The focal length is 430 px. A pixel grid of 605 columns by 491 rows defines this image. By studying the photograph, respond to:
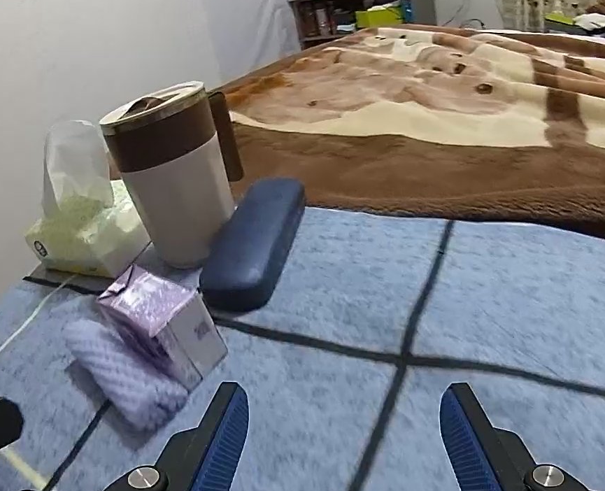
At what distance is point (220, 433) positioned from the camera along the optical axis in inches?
3.51

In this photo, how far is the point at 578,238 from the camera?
10.36 inches

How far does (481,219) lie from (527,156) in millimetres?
190

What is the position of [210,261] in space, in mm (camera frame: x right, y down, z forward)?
(-65, 11, 303)

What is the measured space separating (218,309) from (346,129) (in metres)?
0.448

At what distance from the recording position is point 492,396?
0.603 feet

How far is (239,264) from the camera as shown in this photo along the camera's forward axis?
29.2 centimetres

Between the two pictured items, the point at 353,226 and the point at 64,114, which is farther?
the point at 64,114

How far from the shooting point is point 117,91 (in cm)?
136.3

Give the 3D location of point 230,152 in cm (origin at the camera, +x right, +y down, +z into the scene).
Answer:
(-6.5, -8.4, 37.6)

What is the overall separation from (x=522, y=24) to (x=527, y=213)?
2176 mm

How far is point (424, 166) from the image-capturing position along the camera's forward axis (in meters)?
0.496

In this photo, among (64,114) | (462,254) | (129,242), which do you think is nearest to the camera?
(462,254)

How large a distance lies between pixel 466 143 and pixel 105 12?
1.336 meters

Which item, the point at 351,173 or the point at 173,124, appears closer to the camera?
the point at 173,124

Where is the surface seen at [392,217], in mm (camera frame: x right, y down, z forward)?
(70, -22, 335)

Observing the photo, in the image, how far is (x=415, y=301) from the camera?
0.823 ft

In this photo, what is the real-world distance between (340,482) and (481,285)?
0.487ft

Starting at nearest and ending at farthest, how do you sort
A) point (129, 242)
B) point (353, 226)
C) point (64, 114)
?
point (353, 226) → point (129, 242) → point (64, 114)

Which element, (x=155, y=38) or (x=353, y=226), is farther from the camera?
(x=155, y=38)

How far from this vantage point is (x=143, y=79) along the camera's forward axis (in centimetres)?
144.9

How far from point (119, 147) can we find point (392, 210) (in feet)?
0.768

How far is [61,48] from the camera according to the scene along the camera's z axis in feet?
3.711
